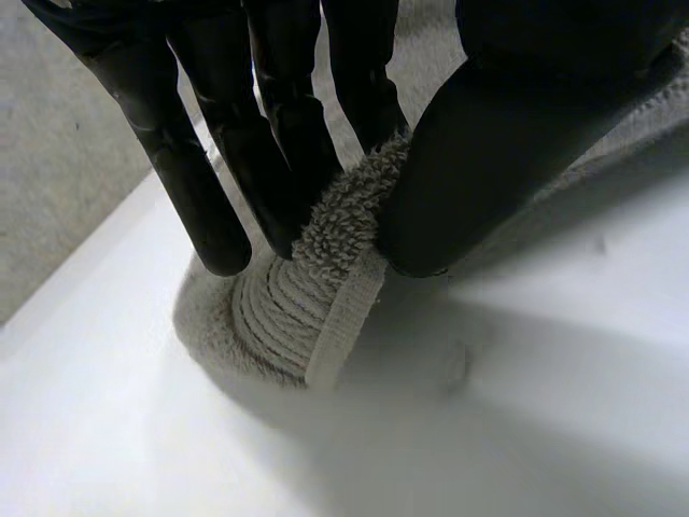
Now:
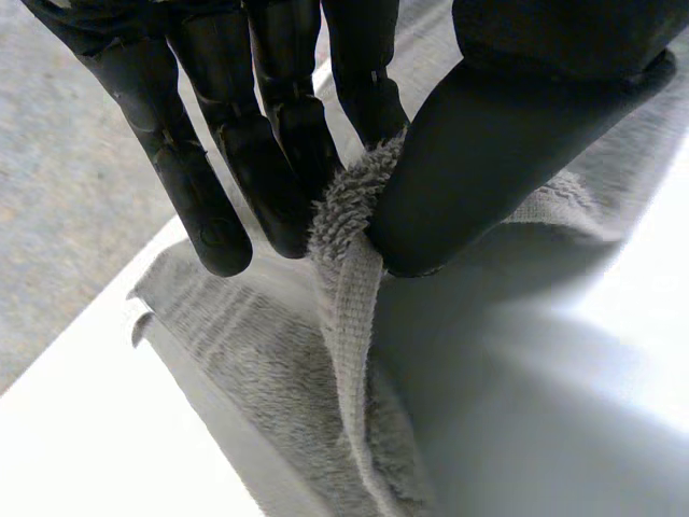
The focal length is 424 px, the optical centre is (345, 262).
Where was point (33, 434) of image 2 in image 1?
[41, 354]
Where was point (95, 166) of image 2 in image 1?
[71, 114]
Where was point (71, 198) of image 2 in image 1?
[48, 146]
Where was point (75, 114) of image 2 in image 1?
[50, 60]
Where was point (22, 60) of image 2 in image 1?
out of view
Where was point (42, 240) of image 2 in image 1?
[18, 188]
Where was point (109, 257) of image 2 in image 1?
[88, 208]
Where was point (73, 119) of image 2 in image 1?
[48, 64]
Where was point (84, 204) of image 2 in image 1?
[61, 152]
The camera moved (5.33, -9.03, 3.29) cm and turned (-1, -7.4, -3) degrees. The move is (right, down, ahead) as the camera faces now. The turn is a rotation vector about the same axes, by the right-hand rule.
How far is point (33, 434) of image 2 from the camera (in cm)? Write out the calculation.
Match in image 1: (41, 354)
Lens distortion: small
Without the rotation = (41, 354) rotated by (1, 7.4, 3) degrees = (114, 326)
Disparity in y = 326 - 434 = -108 px
Pixels from centre = 326 - 262 = 64 px
Depth = (focal length * move down - pixels from centre * move ahead) / disparity = (424 * (-9.03) - 64 * 3.29) / (-108) = (-3828.72 - 210.56) / (-108) = -4039.28 / (-108) = 37.4 cm
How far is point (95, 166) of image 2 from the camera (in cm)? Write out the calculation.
Match in image 1: (71, 114)
Lens distortion: small
Without the rotation = (71, 114) rotated by (1, 7.4, 3) degrees = (149, 104)
Disparity in y = 104 - 166 = -62 px
Pixels from centre = 104 - 262 = -158 px
Depth = (focal length * move down - pixels from centre * move ahead) / disparity = (424 * (-9.03) - (-158) * 3.29) / (-62) = (-3828.72 - (-519.82)) / (-62) = -3308.9 / (-62) = 53.4 cm
